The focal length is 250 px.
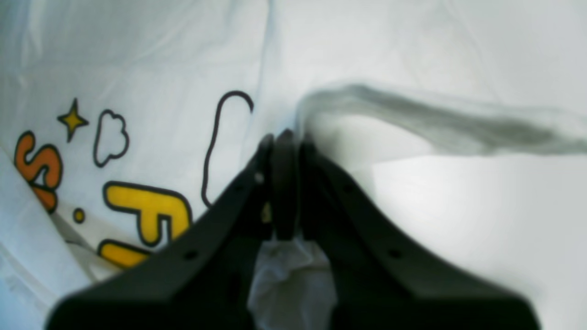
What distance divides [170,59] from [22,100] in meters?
0.146

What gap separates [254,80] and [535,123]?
0.460ft

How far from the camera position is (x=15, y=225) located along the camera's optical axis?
0.191m

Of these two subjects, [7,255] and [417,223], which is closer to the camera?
[417,223]

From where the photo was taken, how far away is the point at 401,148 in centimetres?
11.9

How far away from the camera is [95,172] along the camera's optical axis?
17.9 cm

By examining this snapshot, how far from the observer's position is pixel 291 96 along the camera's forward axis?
13.1 cm

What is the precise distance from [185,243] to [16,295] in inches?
9.25

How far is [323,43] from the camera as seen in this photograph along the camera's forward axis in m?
0.138

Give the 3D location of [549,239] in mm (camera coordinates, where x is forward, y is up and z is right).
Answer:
(110, -33, 113)

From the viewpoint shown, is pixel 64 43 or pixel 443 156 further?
pixel 64 43

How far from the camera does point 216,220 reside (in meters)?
0.070

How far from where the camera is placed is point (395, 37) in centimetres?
12.9

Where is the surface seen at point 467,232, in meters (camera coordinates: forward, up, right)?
(0.119, -0.032, 0.082)

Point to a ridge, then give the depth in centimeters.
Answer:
[412, 119], 11.5 centimeters

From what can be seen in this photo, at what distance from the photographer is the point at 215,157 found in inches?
6.10

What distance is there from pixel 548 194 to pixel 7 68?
1.269 feet
